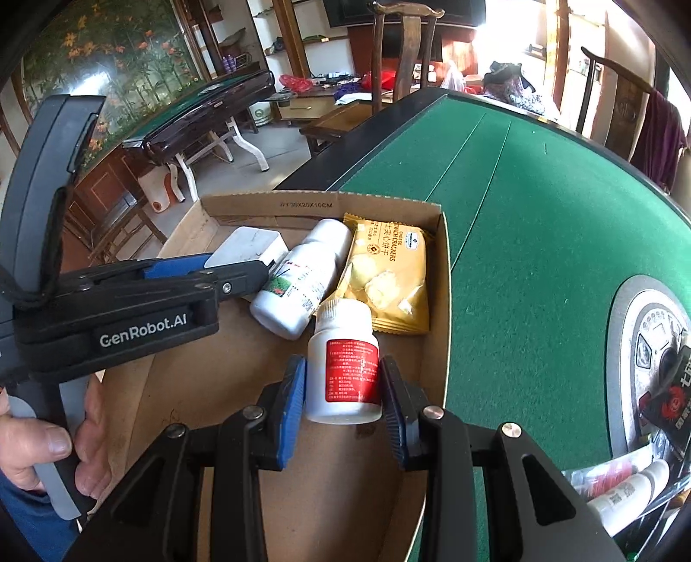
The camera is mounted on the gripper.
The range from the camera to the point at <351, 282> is 15cm.
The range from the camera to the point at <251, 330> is 17cm.
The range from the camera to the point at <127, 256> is 152cm.
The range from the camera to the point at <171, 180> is 164cm.
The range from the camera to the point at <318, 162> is 29cm.
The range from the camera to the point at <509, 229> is 20cm.
